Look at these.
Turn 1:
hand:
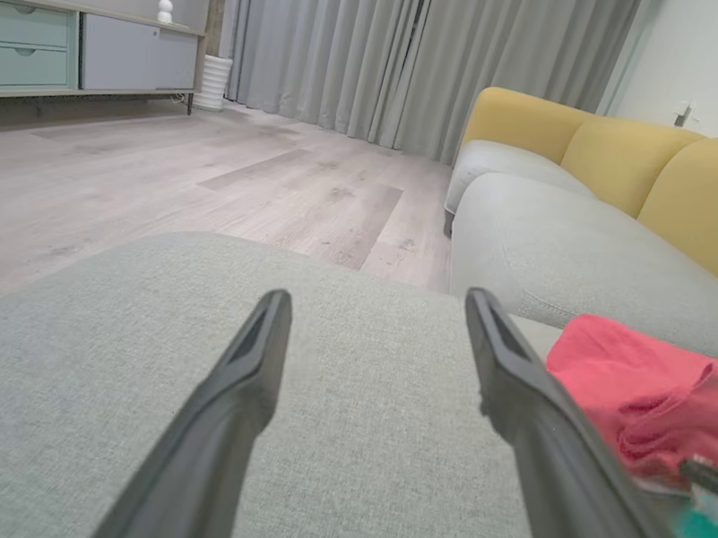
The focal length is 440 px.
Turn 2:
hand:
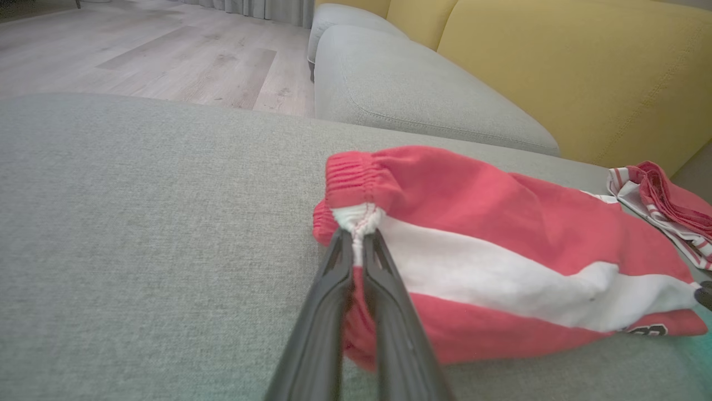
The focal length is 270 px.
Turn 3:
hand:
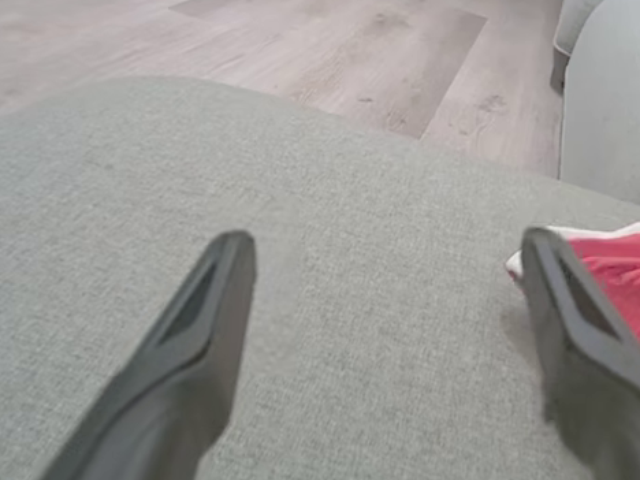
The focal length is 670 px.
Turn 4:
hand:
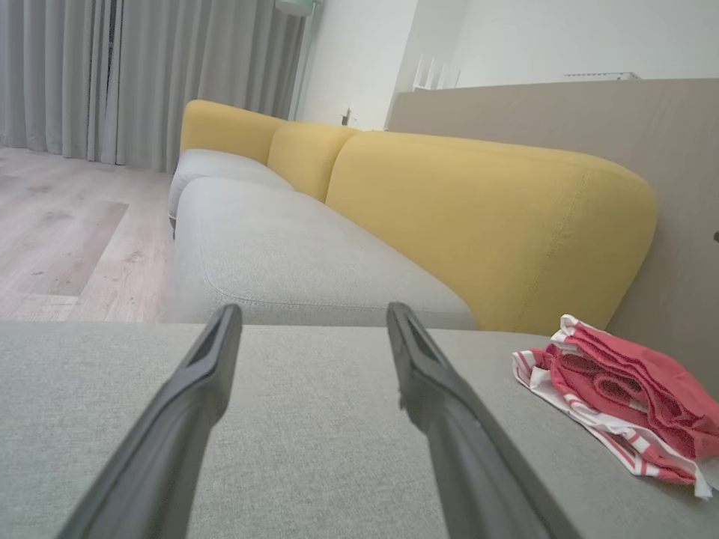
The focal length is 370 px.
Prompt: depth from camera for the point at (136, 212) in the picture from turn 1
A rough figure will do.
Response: 1.3 metres

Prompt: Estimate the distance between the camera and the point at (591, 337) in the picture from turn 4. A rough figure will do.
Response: 0.4 metres

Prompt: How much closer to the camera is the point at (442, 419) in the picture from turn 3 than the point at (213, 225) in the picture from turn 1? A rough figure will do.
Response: 1.2 metres

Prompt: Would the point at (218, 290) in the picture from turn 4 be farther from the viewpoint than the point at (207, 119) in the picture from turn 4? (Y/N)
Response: N

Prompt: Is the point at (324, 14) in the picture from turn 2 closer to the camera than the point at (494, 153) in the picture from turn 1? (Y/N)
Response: Y

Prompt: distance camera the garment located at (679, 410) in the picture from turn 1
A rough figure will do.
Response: 0.2 metres

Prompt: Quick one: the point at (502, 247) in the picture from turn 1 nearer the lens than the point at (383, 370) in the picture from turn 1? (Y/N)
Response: N

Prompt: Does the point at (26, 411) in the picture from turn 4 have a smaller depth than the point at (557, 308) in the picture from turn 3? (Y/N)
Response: N

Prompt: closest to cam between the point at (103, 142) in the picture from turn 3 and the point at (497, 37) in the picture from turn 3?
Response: the point at (103, 142) in the picture from turn 3

